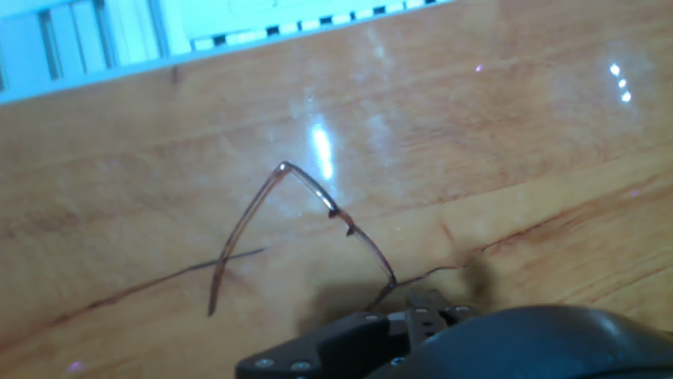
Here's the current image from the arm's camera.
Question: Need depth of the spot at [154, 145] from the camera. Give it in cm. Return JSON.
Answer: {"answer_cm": 38.9}

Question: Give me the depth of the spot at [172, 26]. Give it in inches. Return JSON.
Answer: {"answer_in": 15.7}

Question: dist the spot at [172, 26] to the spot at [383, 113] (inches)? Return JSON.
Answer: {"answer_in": 7.5}

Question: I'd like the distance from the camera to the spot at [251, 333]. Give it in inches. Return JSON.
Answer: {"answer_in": 15.2}

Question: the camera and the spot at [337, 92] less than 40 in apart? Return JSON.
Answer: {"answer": true}

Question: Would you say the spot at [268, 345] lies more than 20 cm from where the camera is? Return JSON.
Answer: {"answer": true}

